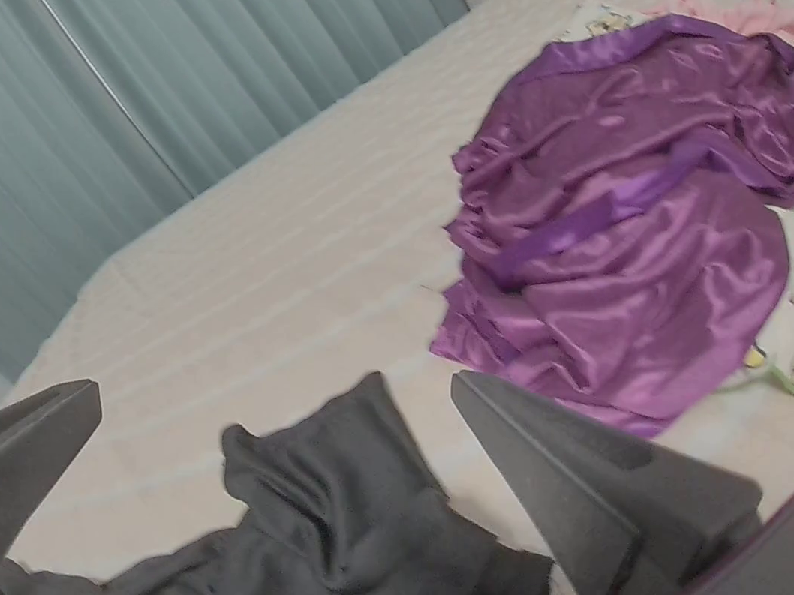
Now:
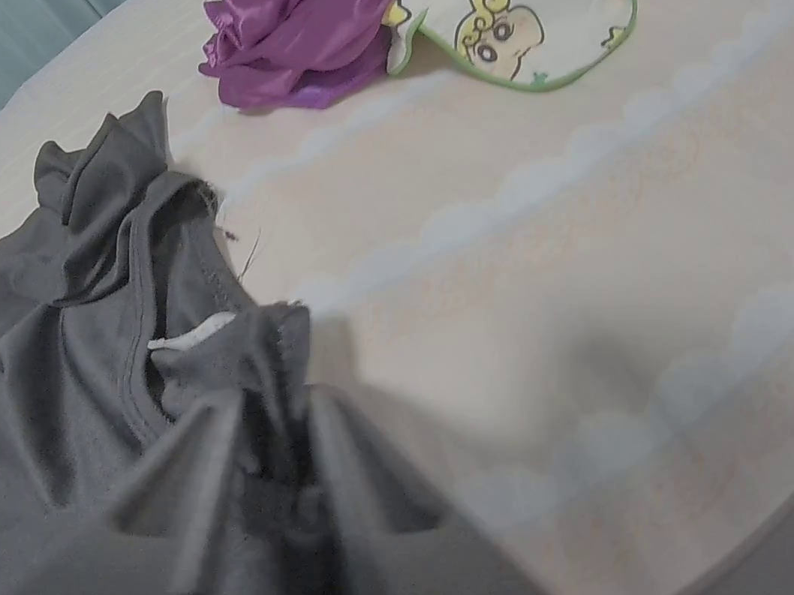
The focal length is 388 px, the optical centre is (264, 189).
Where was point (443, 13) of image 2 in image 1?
[785, 348]
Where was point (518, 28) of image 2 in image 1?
out of view
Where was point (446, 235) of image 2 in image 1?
out of view
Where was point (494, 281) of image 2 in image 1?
out of view
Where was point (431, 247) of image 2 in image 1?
out of view
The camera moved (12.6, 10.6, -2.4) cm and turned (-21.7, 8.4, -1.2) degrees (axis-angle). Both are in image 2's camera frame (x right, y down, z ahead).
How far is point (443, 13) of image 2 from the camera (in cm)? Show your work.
Match in image 1: (785, 348)
Lens distortion: too large to triangulate
Estimated depth ≈ 14.2 cm
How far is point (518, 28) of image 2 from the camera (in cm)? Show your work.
Match in image 1: out of view, so can't triangulate
Estimated depth ≈ 13.8 cm
